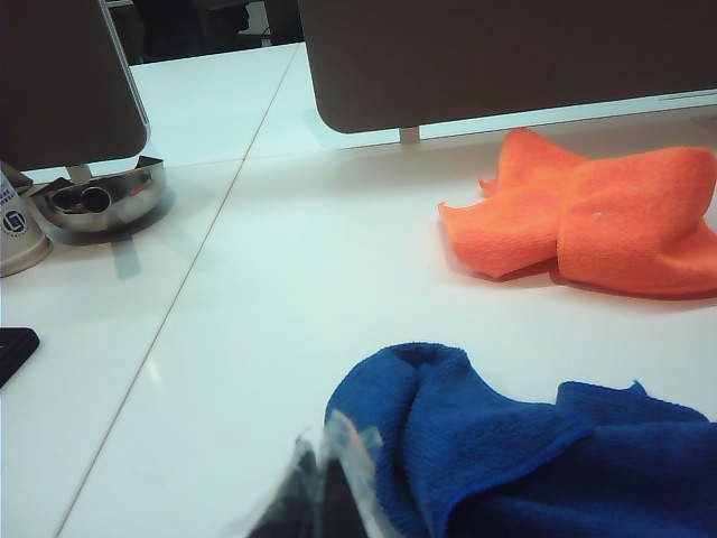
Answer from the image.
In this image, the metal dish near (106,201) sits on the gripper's left.
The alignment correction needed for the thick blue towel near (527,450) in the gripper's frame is 0.068 m to the right and 0.073 m down.
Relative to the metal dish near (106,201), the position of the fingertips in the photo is lower.
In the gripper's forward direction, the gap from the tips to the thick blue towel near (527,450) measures 0.071 m.
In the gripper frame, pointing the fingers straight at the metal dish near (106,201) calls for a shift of 0.228 m to the left and 0.088 m down.
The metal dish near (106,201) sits 0.457 m from the camera.
